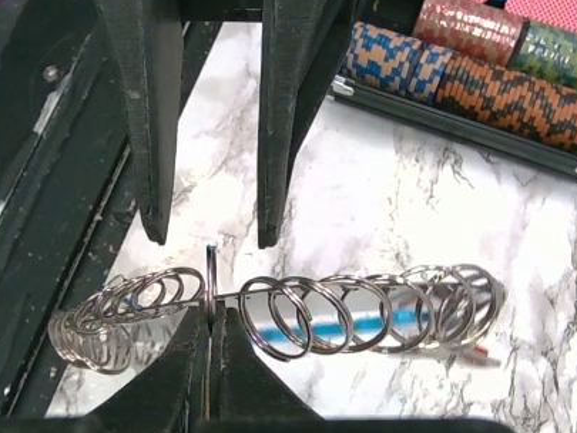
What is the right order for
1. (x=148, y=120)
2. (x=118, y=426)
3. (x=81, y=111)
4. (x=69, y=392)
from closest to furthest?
(x=118, y=426) → (x=148, y=120) → (x=69, y=392) → (x=81, y=111)

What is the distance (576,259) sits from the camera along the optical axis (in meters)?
0.40

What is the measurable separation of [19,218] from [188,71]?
16.8 centimetres

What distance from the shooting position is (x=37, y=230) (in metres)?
0.39

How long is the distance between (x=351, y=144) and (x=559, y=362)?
0.20 m

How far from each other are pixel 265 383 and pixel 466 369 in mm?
308

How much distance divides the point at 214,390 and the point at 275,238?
6.0 cm

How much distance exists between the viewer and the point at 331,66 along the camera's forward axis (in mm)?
176

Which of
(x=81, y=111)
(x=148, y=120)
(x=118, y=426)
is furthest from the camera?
(x=81, y=111)

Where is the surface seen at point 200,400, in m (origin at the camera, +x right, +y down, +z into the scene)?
(-0.014, 0.029, 0.087)

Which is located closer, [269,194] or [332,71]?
[269,194]

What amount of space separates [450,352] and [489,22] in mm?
225

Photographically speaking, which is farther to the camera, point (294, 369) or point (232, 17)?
point (294, 369)

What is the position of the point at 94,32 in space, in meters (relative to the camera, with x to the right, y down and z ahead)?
(-0.153, -0.145, 0.434)

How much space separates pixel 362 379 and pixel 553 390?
0.12 m

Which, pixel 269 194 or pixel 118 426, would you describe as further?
pixel 269 194

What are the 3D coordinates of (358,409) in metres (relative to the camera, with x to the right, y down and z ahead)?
(0.044, 0.123, 0.356)

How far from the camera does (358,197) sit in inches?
15.86

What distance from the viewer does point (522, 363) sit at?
37.1 centimetres

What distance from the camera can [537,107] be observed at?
38.0 centimetres

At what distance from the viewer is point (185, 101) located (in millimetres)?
425

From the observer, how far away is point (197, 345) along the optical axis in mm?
114

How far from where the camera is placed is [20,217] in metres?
0.39
